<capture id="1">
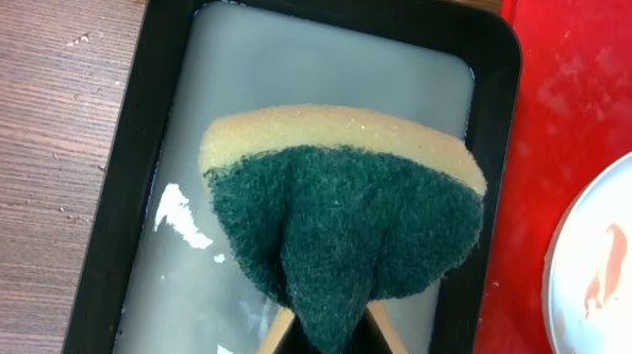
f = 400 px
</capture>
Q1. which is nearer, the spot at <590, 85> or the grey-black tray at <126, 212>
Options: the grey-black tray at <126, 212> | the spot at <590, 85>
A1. the grey-black tray at <126, 212>

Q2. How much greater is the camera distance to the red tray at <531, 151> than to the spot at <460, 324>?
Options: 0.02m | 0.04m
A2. 0.04m

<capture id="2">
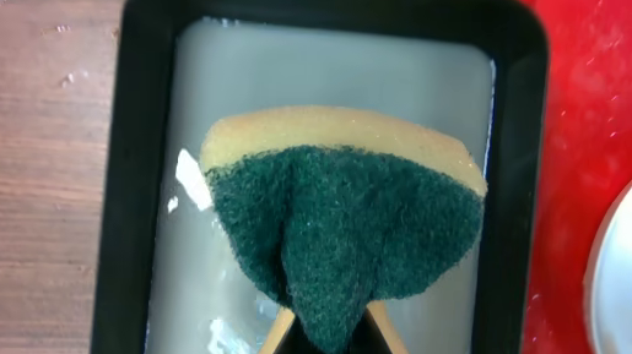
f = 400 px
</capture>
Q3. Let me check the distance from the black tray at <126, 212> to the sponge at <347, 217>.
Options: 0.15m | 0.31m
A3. 0.15m

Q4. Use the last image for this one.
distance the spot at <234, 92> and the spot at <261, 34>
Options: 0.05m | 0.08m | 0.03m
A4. 0.03m

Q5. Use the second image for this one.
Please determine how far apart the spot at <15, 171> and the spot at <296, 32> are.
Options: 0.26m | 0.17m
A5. 0.17m

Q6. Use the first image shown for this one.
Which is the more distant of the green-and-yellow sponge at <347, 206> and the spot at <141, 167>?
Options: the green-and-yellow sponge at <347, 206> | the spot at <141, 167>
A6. the spot at <141, 167>

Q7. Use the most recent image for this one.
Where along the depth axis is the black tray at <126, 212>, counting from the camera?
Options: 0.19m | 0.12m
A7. 0.19m

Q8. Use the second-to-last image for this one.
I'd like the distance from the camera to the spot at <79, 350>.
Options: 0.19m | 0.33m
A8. 0.19m

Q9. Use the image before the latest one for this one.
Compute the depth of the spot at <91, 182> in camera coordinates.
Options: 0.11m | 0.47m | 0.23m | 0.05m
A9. 0.23m

